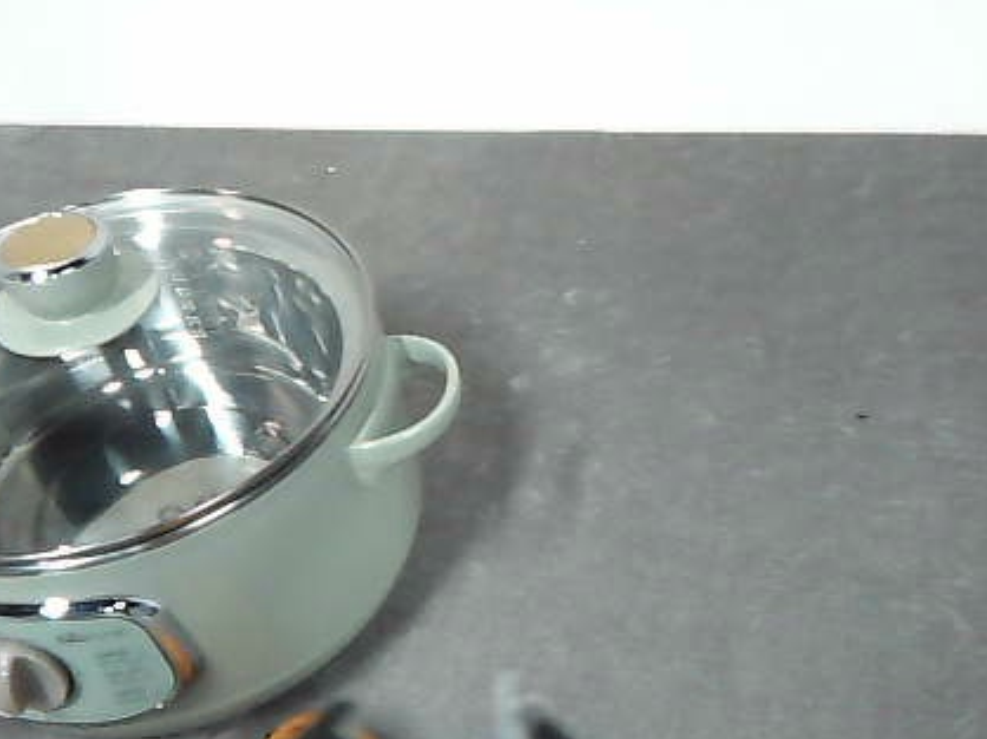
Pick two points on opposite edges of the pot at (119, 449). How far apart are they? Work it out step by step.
Actual span ≈ 21.5 cm
Opposite edges: (37, 219), (280, 691)
Span in the image = √((280 - 37)² + (691 - 219)²) = 531 px
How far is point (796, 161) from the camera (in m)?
0.727
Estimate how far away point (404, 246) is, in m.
0.715
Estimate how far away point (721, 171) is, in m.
0.729
